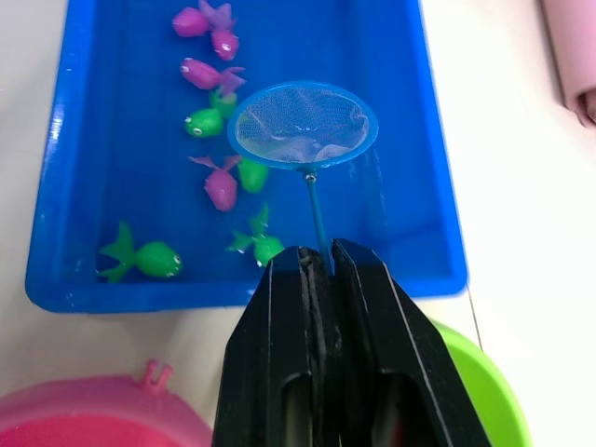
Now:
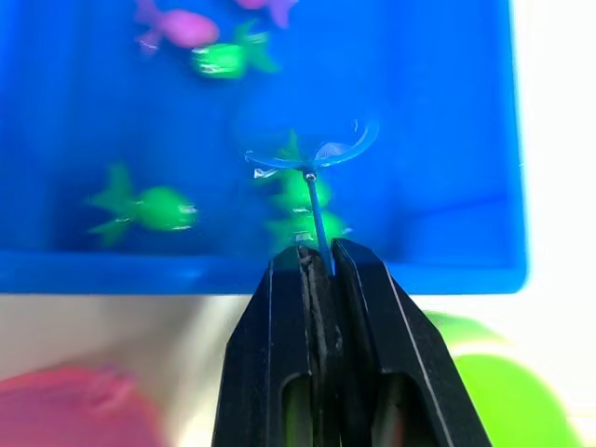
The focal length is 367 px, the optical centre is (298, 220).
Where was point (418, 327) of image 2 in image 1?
on the gripper
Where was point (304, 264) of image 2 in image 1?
on the gripper
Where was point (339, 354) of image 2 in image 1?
on the gripper
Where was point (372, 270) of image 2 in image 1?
on the gripper
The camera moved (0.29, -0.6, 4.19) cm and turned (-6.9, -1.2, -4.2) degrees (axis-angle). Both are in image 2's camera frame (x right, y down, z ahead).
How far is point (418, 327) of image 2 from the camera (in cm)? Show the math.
In image 1: it moves with the camera, so can't triangulate
Estimated depth ≈ 6.3 cm
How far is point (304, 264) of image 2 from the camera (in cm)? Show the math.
In image 1: it moves with the camera, so can't triangulate
Estimated depth ≈ 8.1 cm
